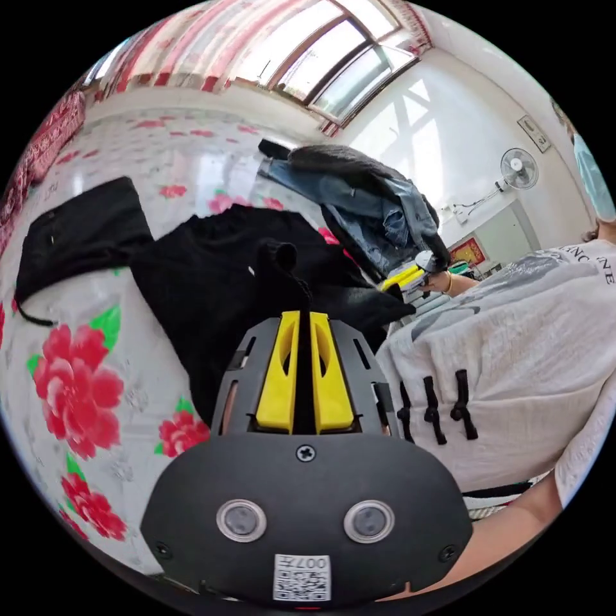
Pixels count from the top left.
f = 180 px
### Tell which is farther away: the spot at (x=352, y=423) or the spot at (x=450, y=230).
The spot at (x=450, y=230).

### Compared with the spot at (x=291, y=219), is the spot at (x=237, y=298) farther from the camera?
No.

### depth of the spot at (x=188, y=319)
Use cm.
~21.3cm.

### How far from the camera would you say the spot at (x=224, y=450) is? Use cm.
~4.4cm.

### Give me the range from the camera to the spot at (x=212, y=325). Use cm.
~23.0cm.

